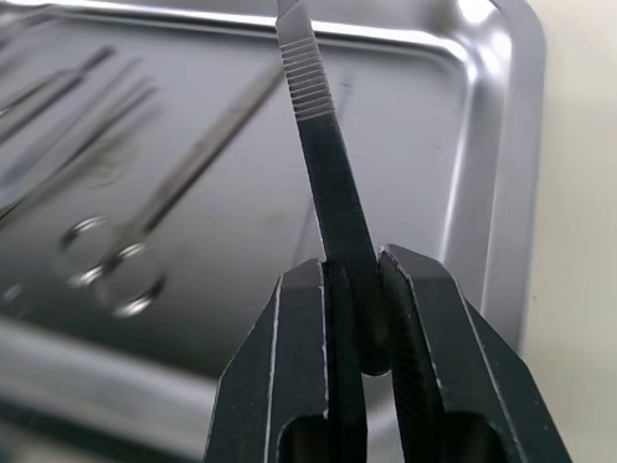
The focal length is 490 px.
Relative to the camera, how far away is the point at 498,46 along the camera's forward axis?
0.619 ft

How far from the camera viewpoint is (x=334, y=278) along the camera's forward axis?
8.8 cm

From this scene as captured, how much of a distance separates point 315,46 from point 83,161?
12.2cm

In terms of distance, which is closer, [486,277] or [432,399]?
[432,399]

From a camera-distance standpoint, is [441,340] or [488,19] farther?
[488,19]

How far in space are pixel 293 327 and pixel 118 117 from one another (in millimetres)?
180

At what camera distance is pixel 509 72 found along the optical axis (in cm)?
17.8

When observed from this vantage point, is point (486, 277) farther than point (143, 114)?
No

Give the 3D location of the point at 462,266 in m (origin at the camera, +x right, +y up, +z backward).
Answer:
(0.048, -0.011, -0.153)

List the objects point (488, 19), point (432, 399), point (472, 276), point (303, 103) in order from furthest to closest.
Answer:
1. point (488, 19)
2. point (472, 276)
3. point (303, 103)
4. point (432, 399)

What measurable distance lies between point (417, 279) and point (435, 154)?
12.1 centimetres

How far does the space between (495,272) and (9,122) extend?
0.708 ft

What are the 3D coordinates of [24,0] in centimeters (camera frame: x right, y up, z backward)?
(-15.0, 12.2, -25.2)

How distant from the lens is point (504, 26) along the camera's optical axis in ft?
0.613

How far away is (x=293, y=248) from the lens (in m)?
0.168

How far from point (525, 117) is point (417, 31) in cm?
7.6

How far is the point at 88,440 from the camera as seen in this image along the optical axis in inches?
5.12

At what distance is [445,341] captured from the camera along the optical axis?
0.065 meters

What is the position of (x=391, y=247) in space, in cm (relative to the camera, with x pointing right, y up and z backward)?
(1.6, -0.3, -9.6)

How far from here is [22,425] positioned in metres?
0.133

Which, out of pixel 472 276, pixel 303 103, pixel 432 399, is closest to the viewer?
pixel 432 399

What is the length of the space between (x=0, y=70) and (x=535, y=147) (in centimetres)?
24.9

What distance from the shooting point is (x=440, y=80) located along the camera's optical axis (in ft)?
0.659
